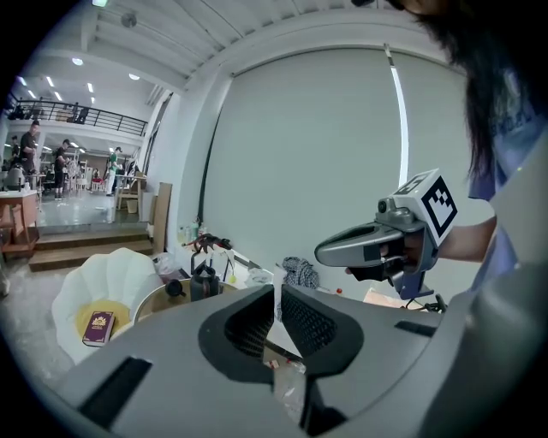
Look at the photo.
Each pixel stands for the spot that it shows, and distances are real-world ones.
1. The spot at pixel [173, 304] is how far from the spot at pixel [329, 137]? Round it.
129 centimetres.
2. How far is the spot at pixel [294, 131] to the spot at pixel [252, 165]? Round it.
41 centimetres.
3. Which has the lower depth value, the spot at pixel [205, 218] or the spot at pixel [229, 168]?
The spot at pixel [229, 168].
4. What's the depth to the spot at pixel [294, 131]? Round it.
80 centimetres.
